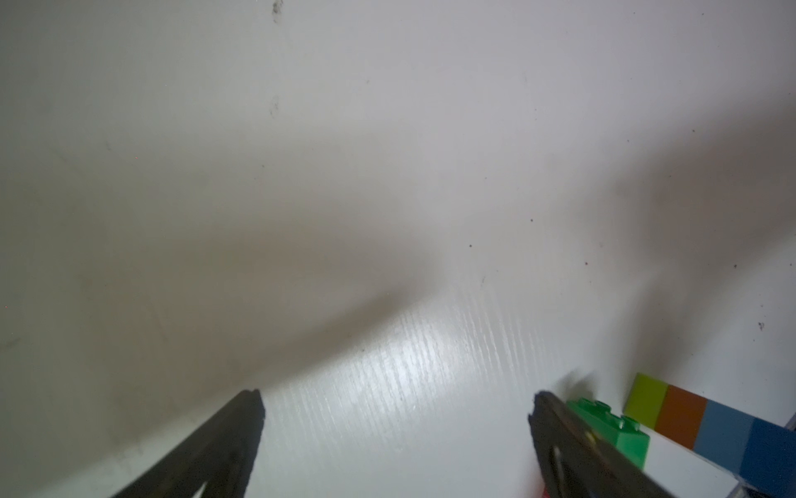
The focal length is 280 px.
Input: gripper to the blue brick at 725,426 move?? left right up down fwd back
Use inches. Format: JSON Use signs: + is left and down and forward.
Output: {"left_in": -7.8, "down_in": 3.0, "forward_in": 1.6}
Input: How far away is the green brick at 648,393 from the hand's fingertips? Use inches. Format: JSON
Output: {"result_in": 8.3}
